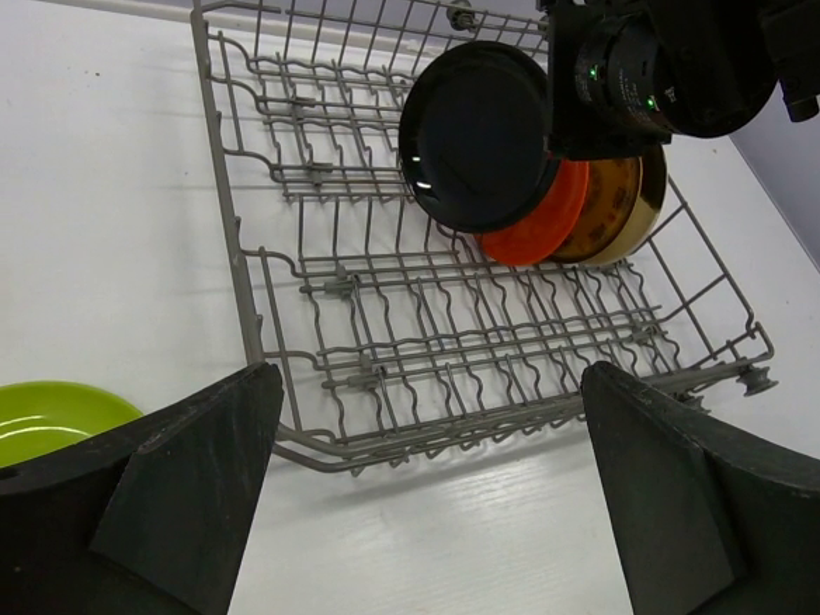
**How far from the camera would you say the lime green plate near (x=56, y=416) is?
(A) 8.6 inches
(B) 12.9 inches
(C) 28.9 inches
(D) 19.3 inches**
(B) 12.9 inches

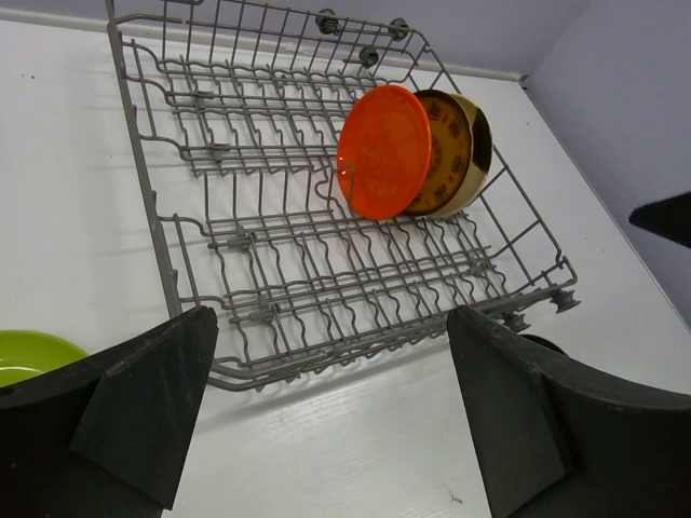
**How far from the camera would you say the rack near (x=238, y=162) is?
(A) 8.5 inches
(B) 19.3 inches
(C) 12.8 inches
(D) 5.7 inches**
(B) 19.3 inches

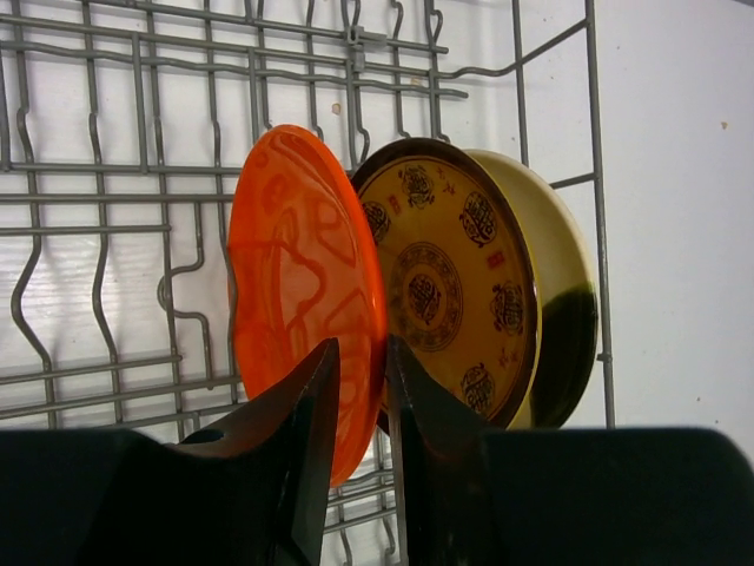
**How far from the camera would you say the orange-red plate near (x=296, y=258) is?
(A) 4.7 inches
(B) 7.2 inches
(C) 3.0 inches**
(B) 7.2 inches

